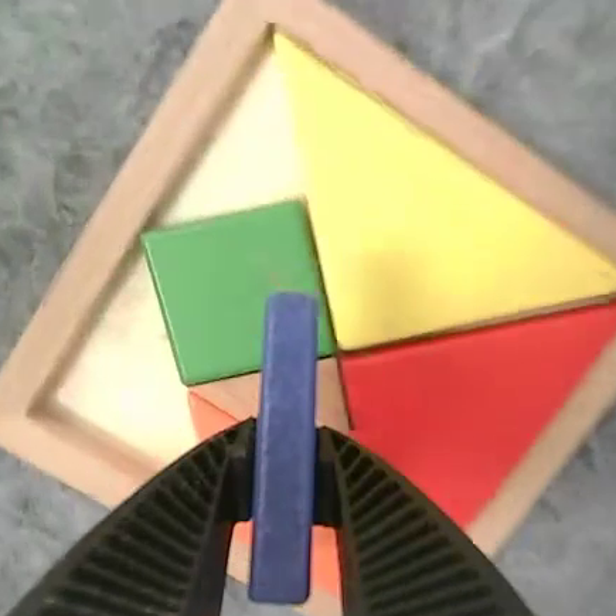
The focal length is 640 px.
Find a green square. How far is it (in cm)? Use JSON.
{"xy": [215, 282], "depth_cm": 14.9}
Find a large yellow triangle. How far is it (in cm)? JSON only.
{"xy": [428, 228], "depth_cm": 14.6}
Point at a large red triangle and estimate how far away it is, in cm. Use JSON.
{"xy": [469, 397], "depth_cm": 15.2}
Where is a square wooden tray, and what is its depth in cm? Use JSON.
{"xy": [116, 213], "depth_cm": 14.5}
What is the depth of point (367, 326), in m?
0.15
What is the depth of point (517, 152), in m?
0.14
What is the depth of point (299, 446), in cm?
11.2
